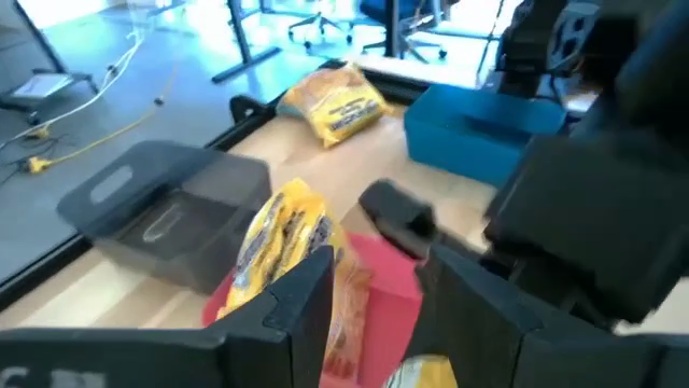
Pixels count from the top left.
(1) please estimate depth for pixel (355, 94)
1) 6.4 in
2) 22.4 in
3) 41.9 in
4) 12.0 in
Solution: 2
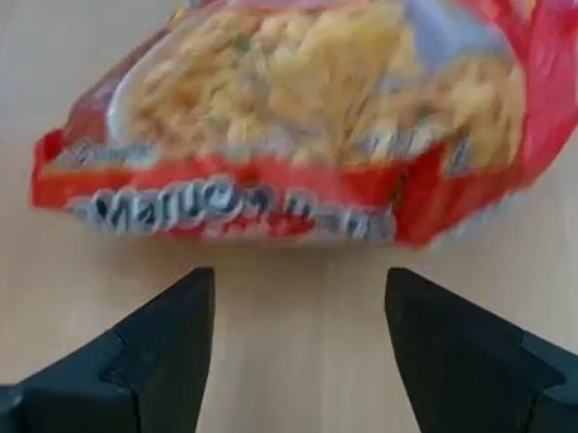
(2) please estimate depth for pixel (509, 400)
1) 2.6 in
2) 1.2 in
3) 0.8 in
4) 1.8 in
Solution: 1
